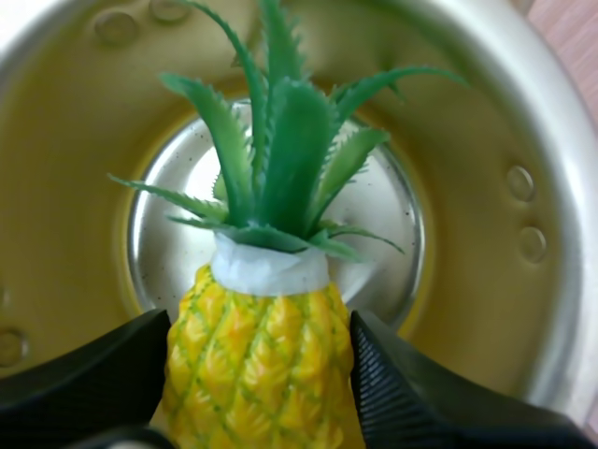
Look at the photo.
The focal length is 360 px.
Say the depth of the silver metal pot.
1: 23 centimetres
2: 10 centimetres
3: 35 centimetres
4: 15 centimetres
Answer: 2
